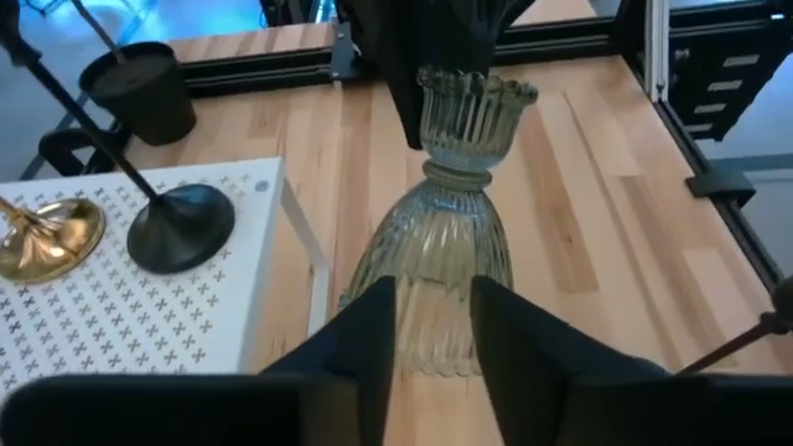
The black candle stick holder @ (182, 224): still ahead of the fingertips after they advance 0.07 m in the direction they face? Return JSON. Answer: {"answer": true}
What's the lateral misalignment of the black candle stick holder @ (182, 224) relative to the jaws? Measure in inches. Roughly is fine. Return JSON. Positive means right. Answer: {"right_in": -6}
